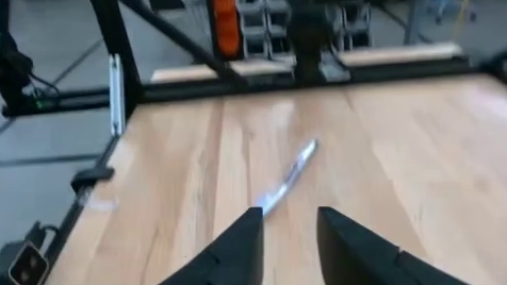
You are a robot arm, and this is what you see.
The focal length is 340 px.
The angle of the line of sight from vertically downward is 56°.
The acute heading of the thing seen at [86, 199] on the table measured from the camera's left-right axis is 25°.
